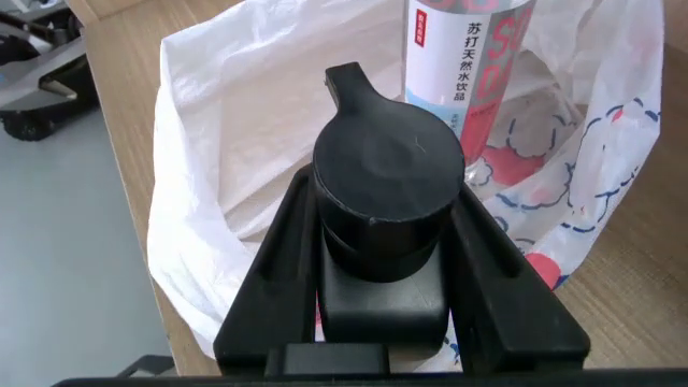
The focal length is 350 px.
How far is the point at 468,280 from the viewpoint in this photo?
3.27 inches

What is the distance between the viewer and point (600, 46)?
21.7 centimetres

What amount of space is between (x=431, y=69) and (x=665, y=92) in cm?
28.9

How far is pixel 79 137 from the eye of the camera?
1348 millimetres

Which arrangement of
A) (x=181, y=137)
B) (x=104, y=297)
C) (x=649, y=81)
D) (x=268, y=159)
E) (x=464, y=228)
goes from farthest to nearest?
(x=104, y=297) → (x=268, y=159) → (x=181, y=137) → (x=649, y=81) → (x=464, y=228)

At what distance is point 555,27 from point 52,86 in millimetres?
1520

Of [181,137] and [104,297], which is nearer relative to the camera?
[181,137]

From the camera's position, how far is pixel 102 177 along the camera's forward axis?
4.049ft

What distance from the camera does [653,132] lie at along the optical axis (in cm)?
15.1

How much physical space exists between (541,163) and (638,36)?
0.366ft

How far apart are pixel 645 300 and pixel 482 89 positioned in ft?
0.556

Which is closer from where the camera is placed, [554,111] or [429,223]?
[429,223]

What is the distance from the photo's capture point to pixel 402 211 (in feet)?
0.228

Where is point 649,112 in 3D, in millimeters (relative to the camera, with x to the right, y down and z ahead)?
(133, -34, 152)

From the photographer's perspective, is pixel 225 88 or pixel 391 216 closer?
pixel 391 216

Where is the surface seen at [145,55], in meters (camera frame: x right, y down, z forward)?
(-0.221, -0.152, 0.392)

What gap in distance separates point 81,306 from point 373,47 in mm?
1133

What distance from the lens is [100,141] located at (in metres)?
1.333

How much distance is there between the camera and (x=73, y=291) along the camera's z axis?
1.010 meters

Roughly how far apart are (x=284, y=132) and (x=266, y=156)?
2.3 centimetres

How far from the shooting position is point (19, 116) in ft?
3.976

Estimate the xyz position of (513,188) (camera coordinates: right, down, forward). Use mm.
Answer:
(120, -2, 246)

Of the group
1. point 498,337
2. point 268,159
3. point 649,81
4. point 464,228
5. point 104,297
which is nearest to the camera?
point 498,337
